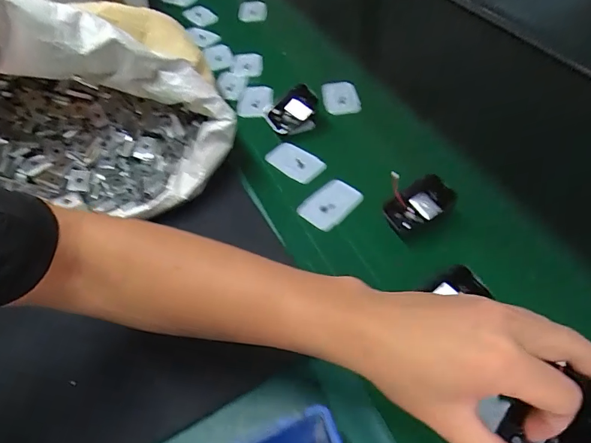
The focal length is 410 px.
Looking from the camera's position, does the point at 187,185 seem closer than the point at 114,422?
No

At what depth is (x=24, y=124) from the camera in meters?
0.499

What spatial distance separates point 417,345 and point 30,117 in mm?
511

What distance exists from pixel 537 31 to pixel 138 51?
105.5 cm

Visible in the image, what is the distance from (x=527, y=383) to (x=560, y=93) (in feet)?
3.890

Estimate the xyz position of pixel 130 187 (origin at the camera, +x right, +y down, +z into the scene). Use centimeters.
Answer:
(-18.5, -3.8, 46.1)

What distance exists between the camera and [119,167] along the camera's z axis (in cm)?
48.5

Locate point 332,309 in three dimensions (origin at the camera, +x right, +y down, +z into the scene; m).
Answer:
(0.023, 0.054, 0.249)

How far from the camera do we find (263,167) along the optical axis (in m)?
0.513

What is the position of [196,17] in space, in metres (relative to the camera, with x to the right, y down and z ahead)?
(-0.197, -0.406, 0.815)

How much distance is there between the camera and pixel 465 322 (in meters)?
0.223

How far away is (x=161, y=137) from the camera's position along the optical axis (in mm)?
484

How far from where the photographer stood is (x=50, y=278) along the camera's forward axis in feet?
0.922

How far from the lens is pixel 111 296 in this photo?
0.922 feet

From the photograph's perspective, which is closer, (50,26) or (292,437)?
(292,437)

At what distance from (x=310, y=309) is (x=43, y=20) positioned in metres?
0.367

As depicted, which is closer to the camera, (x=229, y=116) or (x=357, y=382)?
(x=357, y=382)

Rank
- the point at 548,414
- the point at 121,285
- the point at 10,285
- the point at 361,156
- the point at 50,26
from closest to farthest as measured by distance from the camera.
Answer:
the point at 548,414, the point at 10,285, the point at 121,285, the point at 50,26, the point at 361,156

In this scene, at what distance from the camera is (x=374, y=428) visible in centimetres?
32.2

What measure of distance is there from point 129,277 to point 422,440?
0.251m

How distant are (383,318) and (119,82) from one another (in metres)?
0.381

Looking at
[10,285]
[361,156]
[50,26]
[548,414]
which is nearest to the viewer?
[548,414]

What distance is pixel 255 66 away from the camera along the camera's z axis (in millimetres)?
664
